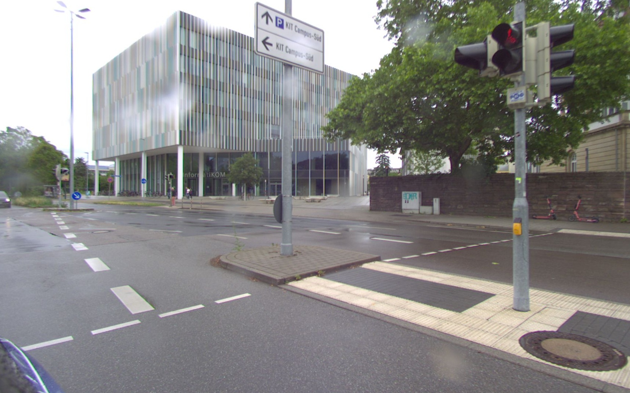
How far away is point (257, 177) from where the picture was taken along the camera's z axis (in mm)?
45580

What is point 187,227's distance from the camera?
48.5 feet

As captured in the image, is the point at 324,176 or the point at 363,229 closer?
the point at 363,229

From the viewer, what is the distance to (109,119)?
77929mm

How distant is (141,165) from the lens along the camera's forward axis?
7816 cm

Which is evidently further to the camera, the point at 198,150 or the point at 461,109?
the point at 198,150

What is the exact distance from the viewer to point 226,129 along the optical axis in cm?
6154

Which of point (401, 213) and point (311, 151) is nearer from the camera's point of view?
point (401, 213)

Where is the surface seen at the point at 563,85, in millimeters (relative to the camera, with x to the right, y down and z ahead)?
(2644, -1143, 3812)

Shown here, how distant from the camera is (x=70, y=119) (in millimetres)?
27036

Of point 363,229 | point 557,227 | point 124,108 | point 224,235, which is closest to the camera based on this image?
point 224,235

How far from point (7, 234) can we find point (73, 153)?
17.2 m

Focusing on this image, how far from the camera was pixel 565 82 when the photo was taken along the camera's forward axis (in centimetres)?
375

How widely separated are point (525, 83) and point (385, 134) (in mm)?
14042

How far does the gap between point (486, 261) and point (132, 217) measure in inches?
791

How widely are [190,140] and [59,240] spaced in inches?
1905

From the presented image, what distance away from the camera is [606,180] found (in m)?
16.5

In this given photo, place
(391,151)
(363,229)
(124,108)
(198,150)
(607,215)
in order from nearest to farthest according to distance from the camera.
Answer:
(363,229), (607,215), (391,151), (198,150), (124,108)

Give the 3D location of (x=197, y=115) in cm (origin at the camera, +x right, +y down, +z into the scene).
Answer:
(-1843, -1241, 5772)

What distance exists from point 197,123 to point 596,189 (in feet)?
173

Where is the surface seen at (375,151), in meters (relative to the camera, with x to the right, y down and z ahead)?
(5.07, -3.65, 30.41)

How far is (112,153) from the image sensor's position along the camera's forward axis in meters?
76.5

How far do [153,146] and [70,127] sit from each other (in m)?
35.8
